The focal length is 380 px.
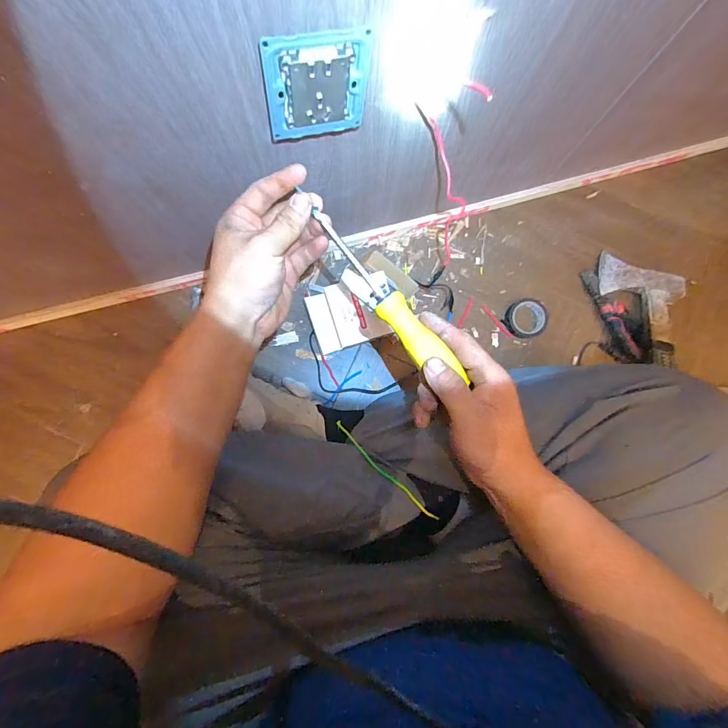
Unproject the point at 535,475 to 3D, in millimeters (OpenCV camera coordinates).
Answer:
(141, 91, 309)

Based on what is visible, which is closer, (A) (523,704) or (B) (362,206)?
(A) (523,704)

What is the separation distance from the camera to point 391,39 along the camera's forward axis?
29.2 cm

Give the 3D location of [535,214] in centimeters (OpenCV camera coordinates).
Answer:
(29.7, -25.9, 65.1)

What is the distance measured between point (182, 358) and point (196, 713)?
0.253 metres

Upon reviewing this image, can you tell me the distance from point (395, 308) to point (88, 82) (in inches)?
10.74

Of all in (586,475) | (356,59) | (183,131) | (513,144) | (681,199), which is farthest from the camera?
(681,199)

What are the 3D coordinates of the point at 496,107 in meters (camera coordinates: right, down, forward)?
(0.143, -0.279, 0.408)

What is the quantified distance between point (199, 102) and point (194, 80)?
0.021 meters

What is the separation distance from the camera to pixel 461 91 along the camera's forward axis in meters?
0.368

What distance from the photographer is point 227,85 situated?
0.292 metres

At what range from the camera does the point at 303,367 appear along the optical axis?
59.5cm

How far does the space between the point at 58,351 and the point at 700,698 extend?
2.665ft

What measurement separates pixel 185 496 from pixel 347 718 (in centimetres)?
21.2

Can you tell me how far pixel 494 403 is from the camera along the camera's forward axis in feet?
1.012

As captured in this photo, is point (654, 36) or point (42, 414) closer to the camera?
point (654, 36)

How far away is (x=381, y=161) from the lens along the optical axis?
43.8cm

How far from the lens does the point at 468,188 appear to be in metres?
0.567

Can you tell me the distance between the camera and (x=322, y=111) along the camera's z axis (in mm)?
319

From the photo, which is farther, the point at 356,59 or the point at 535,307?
the point at 535,307

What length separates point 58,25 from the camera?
0.227 metres

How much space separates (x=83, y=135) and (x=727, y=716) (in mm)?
626

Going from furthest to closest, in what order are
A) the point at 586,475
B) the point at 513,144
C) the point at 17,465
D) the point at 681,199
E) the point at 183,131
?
the point at 681,199, the point at 17,465, the point at 513,144, the point at 586,475, the point at 183,131
